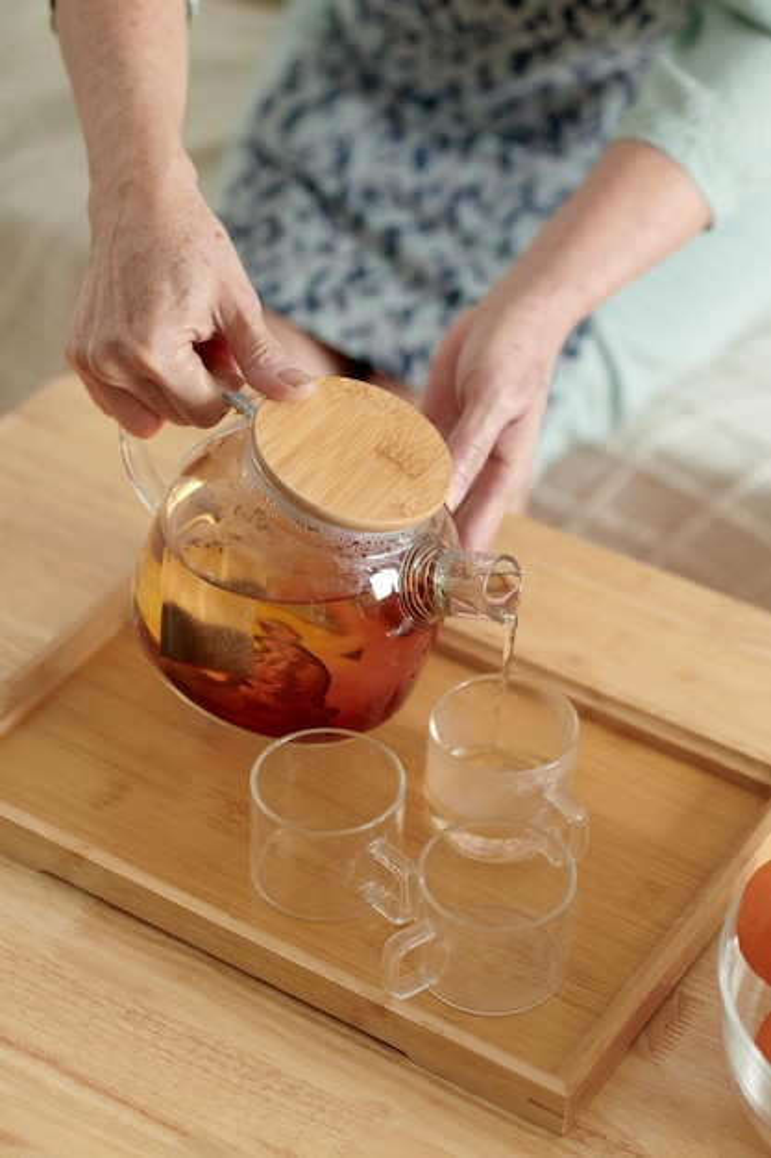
Quick check: the glass teapot at pixel (307, 559) wider than 0.2 m?
1. No
2. Yes
1
How far back from the lens is the glass cup at pixel (485, 918)?
1. 3.284 m
2. 0.568 m
3. 1.020 m
4. 1.830 m
3
what is distance between the glass cup at pixel (485, 918) and the teapot handle at pixel (146, 463)
1. 0.266 m
2. 0.476 m
1
What is the longest dimension of the wooden teapot lid at pixel (354, 455)?
1. 0.227 m
2. 0.051 m
3. 0.084 m
4. 0.138 m
3
